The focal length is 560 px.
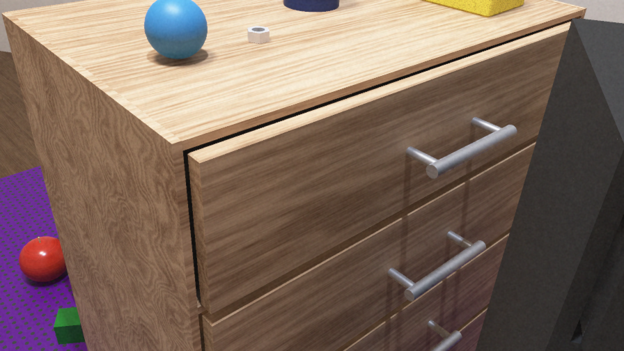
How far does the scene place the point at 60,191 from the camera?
0.516m

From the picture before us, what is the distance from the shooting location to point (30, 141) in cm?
249.6

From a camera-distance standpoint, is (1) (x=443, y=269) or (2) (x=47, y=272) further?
(2) (x=47, y=272)

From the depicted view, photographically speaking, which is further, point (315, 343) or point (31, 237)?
point (31, 237)

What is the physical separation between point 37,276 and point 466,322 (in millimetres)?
642

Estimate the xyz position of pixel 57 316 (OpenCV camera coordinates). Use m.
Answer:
(-0.361, 0.200, 0.788)

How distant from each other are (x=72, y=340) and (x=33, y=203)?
0.390m

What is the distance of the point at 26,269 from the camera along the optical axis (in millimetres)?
859

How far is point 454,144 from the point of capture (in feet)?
1.541

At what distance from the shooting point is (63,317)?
2.580 ft

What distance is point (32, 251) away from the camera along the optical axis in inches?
33.87

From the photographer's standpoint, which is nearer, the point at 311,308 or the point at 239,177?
the point at 239,177

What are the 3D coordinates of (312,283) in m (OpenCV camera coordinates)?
(0.000, 0.081, 0.414)

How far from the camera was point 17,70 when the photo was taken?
48.9 cm

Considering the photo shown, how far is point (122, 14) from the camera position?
0.476 metres

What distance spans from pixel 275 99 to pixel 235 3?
216 mm

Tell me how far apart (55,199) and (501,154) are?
0.446 metres
